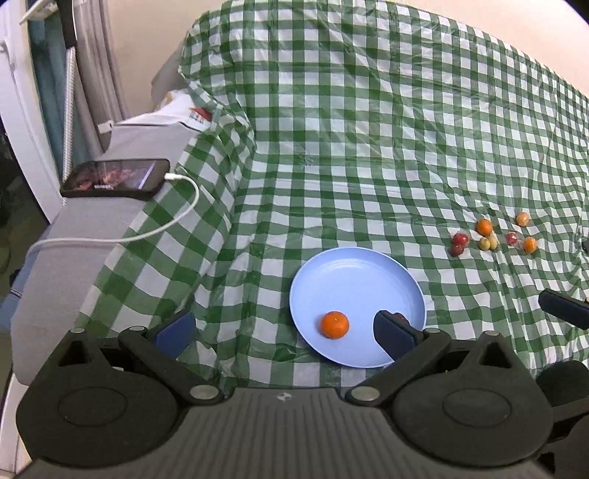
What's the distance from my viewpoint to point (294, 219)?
508 mm

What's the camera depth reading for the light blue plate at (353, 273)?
421 mm

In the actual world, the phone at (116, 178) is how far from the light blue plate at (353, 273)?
377 mm

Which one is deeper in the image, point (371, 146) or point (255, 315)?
point (371, 146)

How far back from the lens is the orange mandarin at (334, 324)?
338 mm

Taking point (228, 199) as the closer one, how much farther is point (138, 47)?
195 mm

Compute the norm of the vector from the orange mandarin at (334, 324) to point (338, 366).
55 mm

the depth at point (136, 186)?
298 mm

